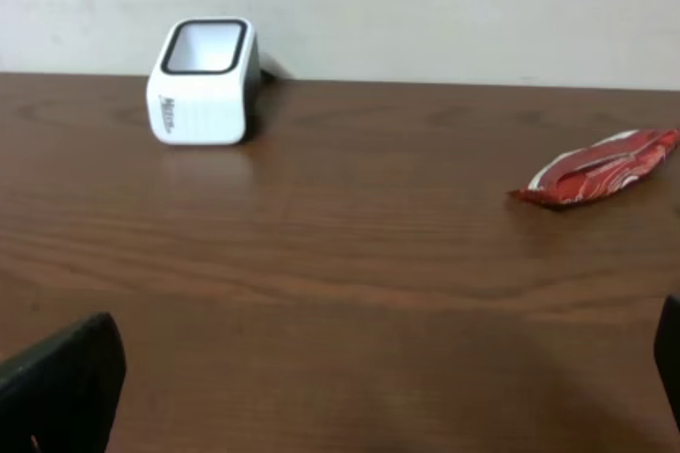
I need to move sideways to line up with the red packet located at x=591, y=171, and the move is 16 centimetres right.
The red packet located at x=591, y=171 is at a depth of 40 centimetres.
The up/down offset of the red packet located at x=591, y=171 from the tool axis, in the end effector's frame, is 11 centimetres down.
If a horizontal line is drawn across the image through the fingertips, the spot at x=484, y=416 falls below it.
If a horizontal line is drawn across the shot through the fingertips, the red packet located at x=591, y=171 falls above it.
